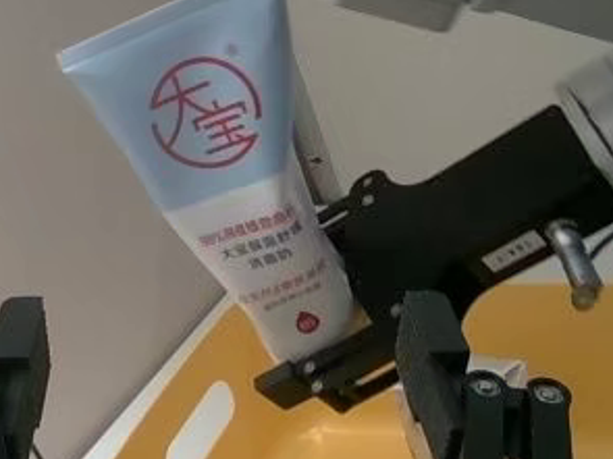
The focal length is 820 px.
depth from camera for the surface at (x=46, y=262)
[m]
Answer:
Roughly 0.644 m from the viewpoint.
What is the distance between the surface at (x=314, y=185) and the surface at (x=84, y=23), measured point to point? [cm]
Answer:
That's roughly 35.7 cm.
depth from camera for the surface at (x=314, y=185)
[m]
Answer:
Close to 0.922 m.
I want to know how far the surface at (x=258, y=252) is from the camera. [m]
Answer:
0.281 m, roughly.
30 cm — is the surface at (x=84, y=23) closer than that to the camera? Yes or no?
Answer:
no
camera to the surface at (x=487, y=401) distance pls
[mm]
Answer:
That's 154 mm.
